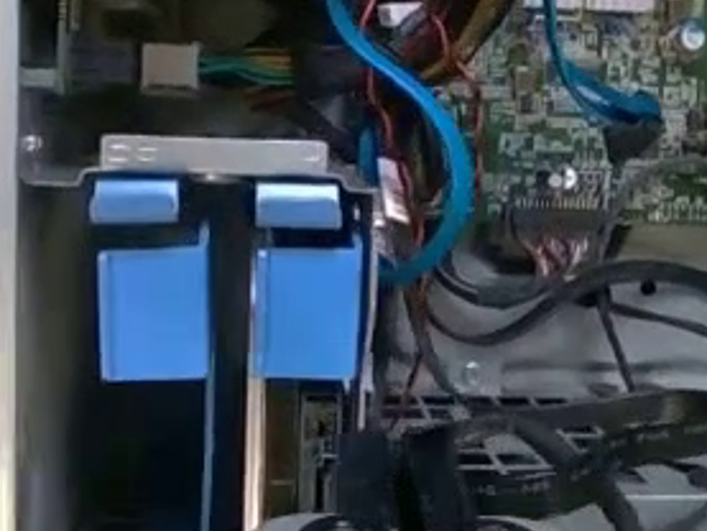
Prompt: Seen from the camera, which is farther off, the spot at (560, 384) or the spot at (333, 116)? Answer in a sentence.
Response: Comparing the spot at (333, 116) and the spot at (560, 384), the more distant object is the spot at (560, 384).

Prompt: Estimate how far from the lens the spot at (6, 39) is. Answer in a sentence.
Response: The camera sees the spot at (6, 39) at a depth of 0.174 metres.

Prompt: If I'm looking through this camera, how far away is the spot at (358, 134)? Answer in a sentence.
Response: The spot at (358, 134) lies at roughly 0.281 metres from the camera.

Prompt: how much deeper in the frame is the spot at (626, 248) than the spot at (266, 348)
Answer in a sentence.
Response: The spot at (626, 248) is farther from the camera than the spot at (266, 348) by 0.157 metres.

